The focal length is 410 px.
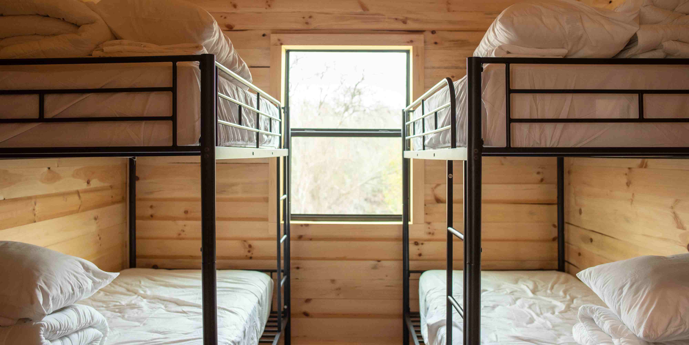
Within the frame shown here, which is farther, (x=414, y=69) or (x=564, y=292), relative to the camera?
(x=414, y=69)

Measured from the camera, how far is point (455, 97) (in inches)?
63.9

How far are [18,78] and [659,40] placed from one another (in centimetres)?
221

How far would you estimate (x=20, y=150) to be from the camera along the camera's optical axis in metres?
1.36

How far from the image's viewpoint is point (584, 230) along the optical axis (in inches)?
105

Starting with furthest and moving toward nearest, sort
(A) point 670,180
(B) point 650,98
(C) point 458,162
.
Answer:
1. (C) point 458,162
2. (A) point 670,180
3. (B) point 650,98

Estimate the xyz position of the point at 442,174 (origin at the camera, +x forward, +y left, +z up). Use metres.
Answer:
(2.87, -0.69, -0.02)

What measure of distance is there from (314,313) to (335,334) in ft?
0.69

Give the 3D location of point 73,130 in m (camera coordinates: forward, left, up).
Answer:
(1.36, 0.90, 0.14)

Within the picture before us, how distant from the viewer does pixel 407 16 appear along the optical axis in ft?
9.34

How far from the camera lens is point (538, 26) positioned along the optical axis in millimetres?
1426

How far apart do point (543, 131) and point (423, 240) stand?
1.62 metres

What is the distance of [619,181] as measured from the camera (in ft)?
7.75

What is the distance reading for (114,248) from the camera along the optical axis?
2834mm

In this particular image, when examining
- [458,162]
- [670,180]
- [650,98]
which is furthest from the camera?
[458,162]

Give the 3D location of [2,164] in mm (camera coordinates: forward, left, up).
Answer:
(1900, 1588, 37)

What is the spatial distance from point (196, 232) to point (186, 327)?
45.8 inches

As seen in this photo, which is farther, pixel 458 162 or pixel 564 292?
pixel 458 162

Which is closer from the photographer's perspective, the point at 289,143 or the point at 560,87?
the point at 560,87

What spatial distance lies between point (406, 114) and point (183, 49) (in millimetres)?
1654

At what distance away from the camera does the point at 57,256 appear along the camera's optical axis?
56.1 inches

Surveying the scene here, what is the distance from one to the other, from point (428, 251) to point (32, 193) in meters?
2.39

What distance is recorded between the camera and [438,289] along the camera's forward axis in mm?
2396
